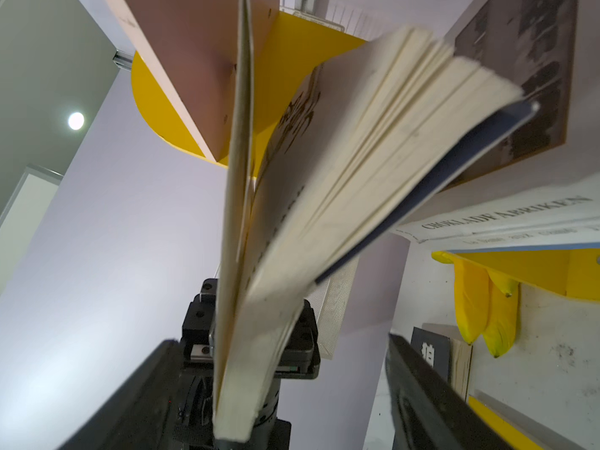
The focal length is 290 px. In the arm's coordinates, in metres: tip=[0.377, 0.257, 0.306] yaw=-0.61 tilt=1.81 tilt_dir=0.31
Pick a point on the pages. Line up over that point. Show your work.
Pages: at (383, 153)
Where the gripper would land: right of the image
Offset right in the image ≈ 0.058 m (as if seen from straight overhead; perspective puts the point's pixel left of the landing spot)
Offset up in the image ≈ -0.036 m
Image right, in the arm's axes = (cos(yaw), sin(yaw)) = (cos(-0.61), sin(-0.61)) = (0.820, -0.573)
Image up, in the arm's axes = (-sin(yaw), cos(yaw)) = (0.573, 0.820)
Move = offset right · image right + offset up · image up = 0.058 · (0.820, -0.573) + (-0.036) · (0.573, 0.820) = (0.027, -0.063) m
Target = tip + move = (0.377, 0.257) + (0.027, -0.063) = (0.404, 0.194) m
Length of the move = √(0.027² + (-0.063)²) = 0.069 m
Lined up before the move (within 0.02 m)? 0.069 ≥ 0.02, so no
